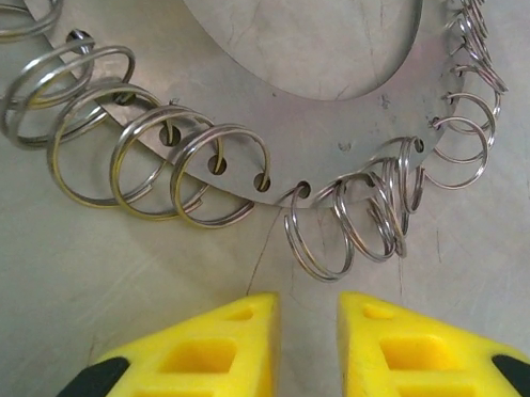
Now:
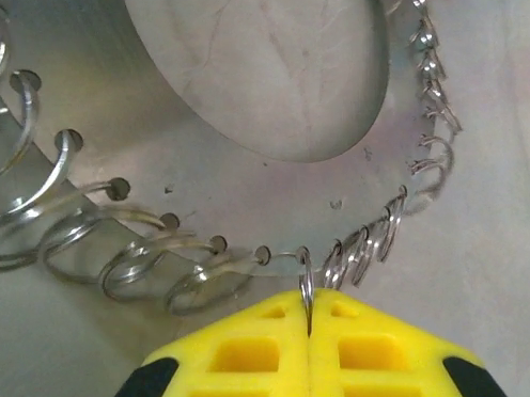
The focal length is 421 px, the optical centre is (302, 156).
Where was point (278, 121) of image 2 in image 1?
[343, 44]
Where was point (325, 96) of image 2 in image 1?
[385, 21]
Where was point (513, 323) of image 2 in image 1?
out of view
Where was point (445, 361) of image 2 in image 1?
on the gripper
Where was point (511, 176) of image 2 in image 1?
out of view
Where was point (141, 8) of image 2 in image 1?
out of view
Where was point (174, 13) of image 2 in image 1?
out of view
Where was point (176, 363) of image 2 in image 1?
on the gripper
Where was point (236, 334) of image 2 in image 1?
on the gripper
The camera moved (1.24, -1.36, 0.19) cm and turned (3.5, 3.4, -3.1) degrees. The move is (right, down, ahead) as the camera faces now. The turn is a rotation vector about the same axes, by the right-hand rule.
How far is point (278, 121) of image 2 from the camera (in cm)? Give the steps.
Same point in image 1: (343, 44)
Lens distortion: small
Without the rotation = (343, 44) rotated by (-3.5, -3.4, 3.1) degrees = (323, 73)
Parallax in y = 73 - 121 = -48 px
Pixels from centre = 73 - 156 = -83 px
Depth = (focal length * move down - pixels from centre * move ahead) / parallax = (421 * (-1.36) - (-83) * 0.19) / (-48) = (-572.56 - (-15.77)) / (-48) = -556.79 / (-48) = 11.6 cm
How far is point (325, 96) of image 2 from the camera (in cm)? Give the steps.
Same point in image 1: (385, 21)
Lens distortion: small
Without the rotation = (385, 21) rotated by (-3.5, -3.4, 3.1) degrees = (364, 54)
Parallax in y = 54 - 96 = -42 px
Pixels from centre = 54 - 156 = -102 px
Depth = (focal length * move down - pixels from centre * move ahead) / parallax = (421 * (-1.36) - (-102) * 0.19) / (-42) = (-572.56 - (-19.38)) / (-42) = -553.18 / (-42) = 13.2 cm
